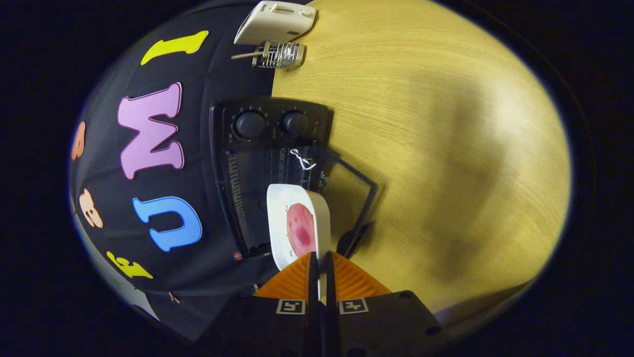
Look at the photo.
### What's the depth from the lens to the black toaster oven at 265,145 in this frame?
0.216 meters.

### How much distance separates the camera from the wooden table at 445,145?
0.149 meters.

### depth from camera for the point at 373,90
0.197 meters.

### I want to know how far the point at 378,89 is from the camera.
0.191 meters.

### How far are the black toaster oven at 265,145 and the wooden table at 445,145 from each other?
0.226 meters.

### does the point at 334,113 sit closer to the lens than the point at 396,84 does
No.

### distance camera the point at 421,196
0.183 meters.

